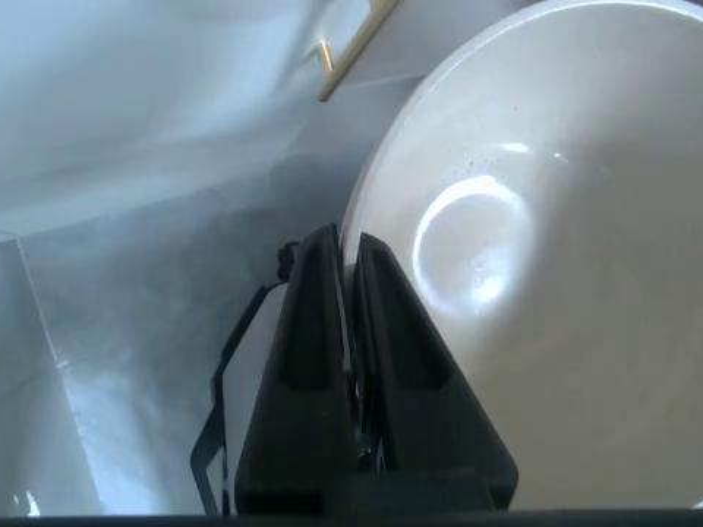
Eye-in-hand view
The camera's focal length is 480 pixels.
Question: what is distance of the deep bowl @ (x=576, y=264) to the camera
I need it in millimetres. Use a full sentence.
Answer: The estimated depth of the deep bowl @ (x=576, y=264) from the camera is 173 millimetres.

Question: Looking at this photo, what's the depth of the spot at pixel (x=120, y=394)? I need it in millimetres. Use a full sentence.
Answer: The spot at pixel (x=120, y=394) appears at a camera distance of 751 millimetres.

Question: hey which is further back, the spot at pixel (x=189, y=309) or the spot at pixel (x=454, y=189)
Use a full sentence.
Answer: From the camera's viewpoint, the farther of the spot at pixel (x=189, y=309) and the spot at pixel (x=454, y=189) is the spot at pixel (x=189, y=309).

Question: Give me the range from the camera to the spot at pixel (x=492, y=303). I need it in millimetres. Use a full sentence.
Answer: Looking through the camera, the spot at pixel (x=492, y=303) is about 173 millimetres away.

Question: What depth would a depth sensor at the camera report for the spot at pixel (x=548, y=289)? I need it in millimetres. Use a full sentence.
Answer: Along the camera's viewing axis, the spot at pixel (x=548, y=289) is 174 millimetres out.

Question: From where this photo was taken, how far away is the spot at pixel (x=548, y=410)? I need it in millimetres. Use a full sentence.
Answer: The estimated depth of the spot at pixel (x=548, y=410) from the camera is 162 millimetres.

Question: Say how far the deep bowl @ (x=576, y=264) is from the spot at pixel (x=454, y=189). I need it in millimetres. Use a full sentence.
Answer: The distance separating the deep bowl @ (x=576, y=264) and the spot at pixel (x=454, y=189) is roughly 52 millimetres.

